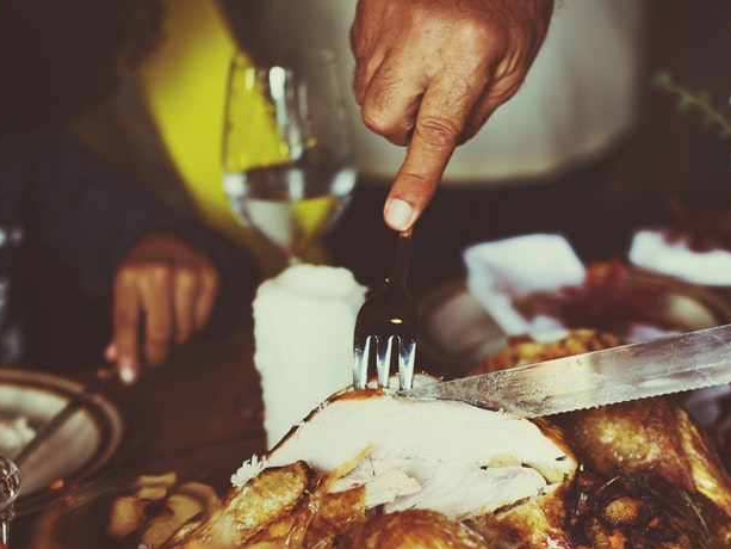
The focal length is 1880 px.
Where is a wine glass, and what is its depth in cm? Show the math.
Position in the image: (286, 143)
Edge pixels: (283, 47), (291, 261)
Size in pixels = √((291 − 283)² + (261 − 47)²) = 214 px
Physical size ≈ 14.9 cm
Depth = focal length × physical size ÷ size in pixels = 1880 × 14.9 ÷ 214 = 130.9 cm
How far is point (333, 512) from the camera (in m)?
0.99
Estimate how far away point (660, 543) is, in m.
0.99
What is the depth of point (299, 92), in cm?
128.8
